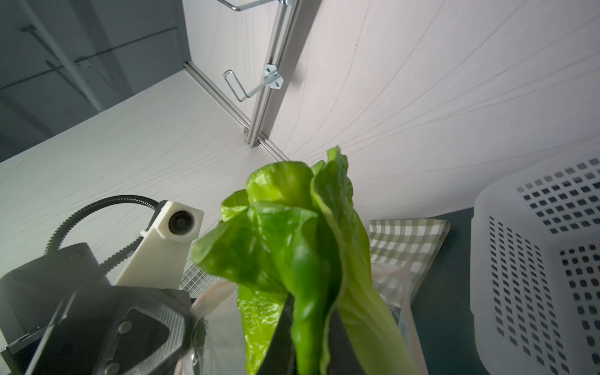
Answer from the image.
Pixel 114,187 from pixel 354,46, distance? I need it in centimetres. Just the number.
75.3
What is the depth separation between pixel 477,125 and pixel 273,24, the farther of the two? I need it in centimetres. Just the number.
7.4
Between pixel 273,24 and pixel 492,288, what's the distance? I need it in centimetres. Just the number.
58.8
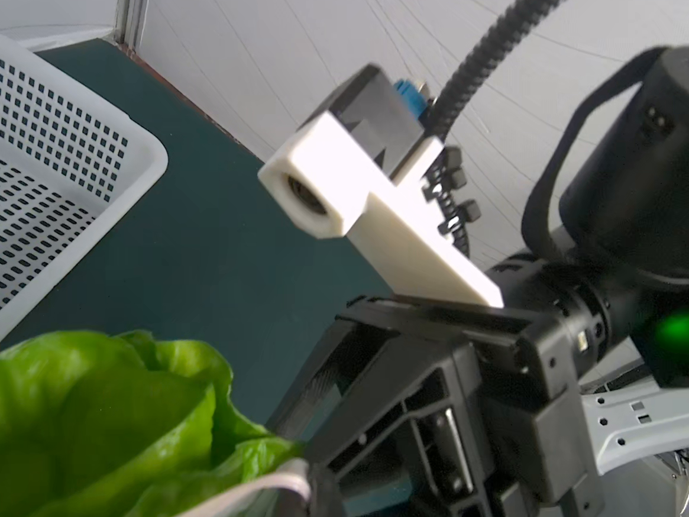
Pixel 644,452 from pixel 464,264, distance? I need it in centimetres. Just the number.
34.1
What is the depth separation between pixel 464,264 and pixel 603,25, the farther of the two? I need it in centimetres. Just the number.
35.0
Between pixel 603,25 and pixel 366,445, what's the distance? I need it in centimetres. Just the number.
55.6
